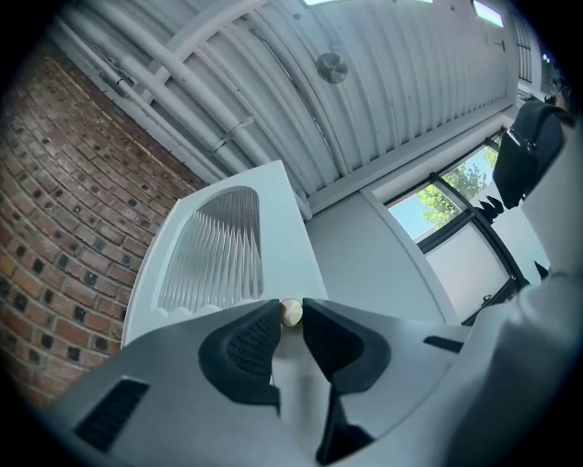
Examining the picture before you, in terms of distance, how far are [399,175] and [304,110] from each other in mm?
1277

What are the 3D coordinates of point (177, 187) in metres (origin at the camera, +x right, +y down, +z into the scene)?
(-0.763, -0.306, 0.750)

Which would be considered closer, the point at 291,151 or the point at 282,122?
the point at 282,122

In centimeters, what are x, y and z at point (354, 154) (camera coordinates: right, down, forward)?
(75.3, -95.3, 145.3)

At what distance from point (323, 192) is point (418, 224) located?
1241 mm

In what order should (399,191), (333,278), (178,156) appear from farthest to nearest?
1. (399,191)
2. (333,278)
3. (178,156)

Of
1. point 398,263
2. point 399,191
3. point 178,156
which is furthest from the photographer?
point 399,191

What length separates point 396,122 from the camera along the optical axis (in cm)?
114.8

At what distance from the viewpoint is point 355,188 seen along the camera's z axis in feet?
5.052

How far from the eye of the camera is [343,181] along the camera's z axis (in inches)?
63.07

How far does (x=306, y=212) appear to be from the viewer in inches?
56.97

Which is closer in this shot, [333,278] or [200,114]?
[200,114]

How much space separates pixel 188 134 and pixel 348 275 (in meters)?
1.748

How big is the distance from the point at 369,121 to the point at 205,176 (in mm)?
1763

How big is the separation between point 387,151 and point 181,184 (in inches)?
87.24

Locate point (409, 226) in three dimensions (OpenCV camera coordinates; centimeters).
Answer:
(141.3, -8.5, 137.3)

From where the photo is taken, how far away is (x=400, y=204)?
1.533m

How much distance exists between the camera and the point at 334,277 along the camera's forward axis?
4.099 ft

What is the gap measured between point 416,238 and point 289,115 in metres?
1.877

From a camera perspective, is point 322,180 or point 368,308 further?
point 322,180

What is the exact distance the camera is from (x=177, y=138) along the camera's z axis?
2.355ft

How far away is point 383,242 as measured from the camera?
1.157 m

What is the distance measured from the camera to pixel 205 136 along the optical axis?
2.480 feet
